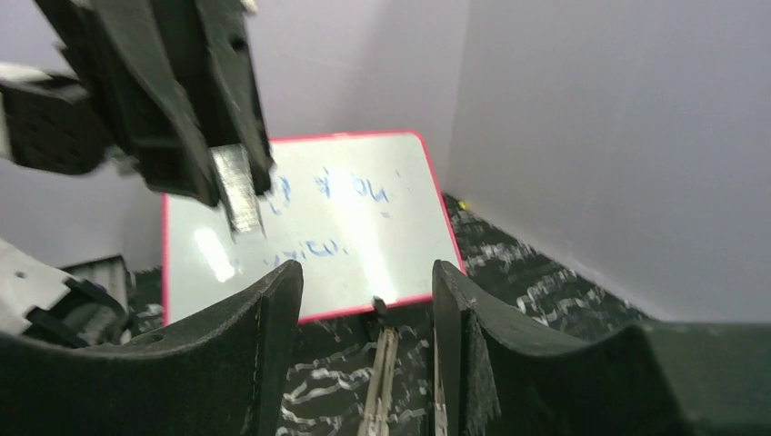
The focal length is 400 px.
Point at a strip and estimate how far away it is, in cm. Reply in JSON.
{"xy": [238, 188], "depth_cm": 15.5}
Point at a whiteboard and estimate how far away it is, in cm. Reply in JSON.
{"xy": [355, 218], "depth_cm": 60.5}
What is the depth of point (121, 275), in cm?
65.7
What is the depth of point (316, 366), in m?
0.510
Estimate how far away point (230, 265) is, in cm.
53.6
